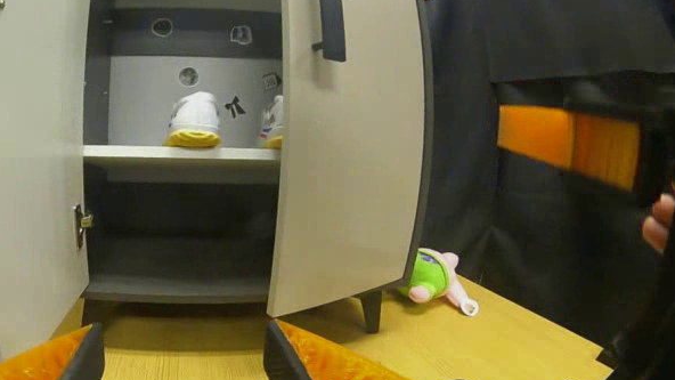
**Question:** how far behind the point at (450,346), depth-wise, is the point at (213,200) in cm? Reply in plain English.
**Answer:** I'd say 12.8 centimeters.

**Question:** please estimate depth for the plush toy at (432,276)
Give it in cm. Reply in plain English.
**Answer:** That's 64.6 centimeters.

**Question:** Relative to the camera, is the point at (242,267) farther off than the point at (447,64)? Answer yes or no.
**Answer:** No

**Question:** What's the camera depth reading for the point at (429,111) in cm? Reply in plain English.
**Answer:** It's 52.9 centimeters away.

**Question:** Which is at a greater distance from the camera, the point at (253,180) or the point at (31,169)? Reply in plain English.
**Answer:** The farther one is the point at (253,180).

